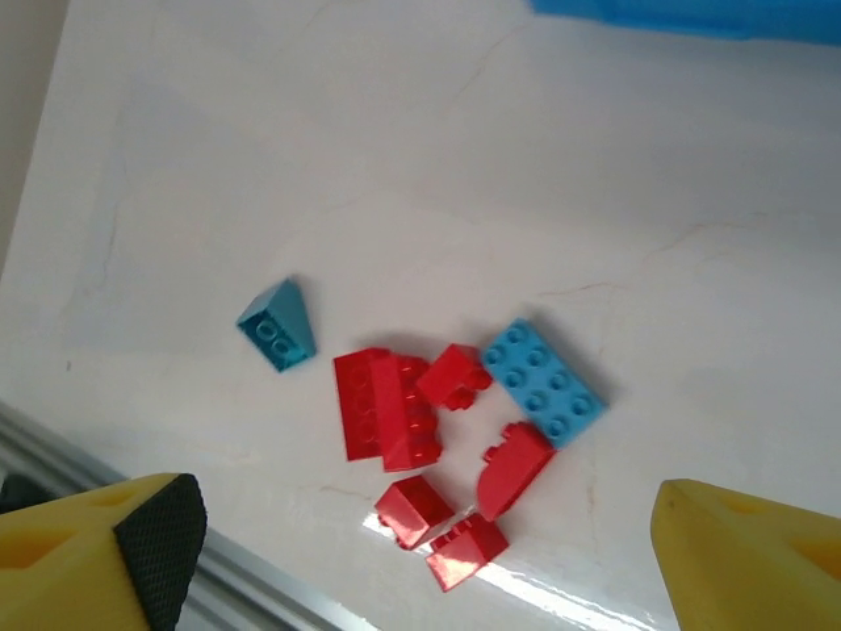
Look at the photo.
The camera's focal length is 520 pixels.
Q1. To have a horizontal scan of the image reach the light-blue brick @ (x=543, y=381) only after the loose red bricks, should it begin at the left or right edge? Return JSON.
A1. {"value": "left"}

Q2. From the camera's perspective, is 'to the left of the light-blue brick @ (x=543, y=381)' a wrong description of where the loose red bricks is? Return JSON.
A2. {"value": "no"}

